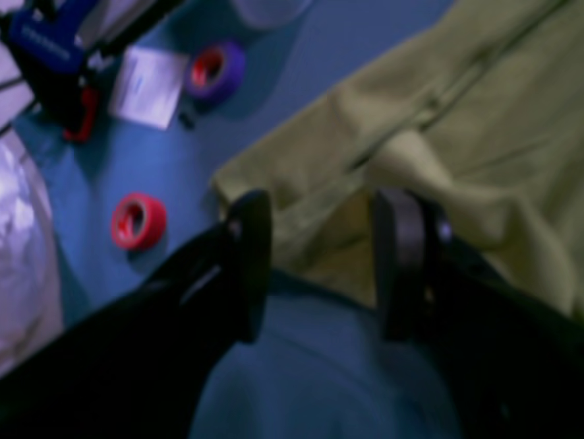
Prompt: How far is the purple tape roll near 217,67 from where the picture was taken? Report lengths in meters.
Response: 0.295 meters.

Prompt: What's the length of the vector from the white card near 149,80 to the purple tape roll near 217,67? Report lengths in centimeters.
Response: 8.1 centimeters.

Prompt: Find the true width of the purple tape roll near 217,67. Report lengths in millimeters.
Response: 55 millimeters.

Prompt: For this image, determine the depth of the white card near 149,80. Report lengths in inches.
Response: 12.9 inches.

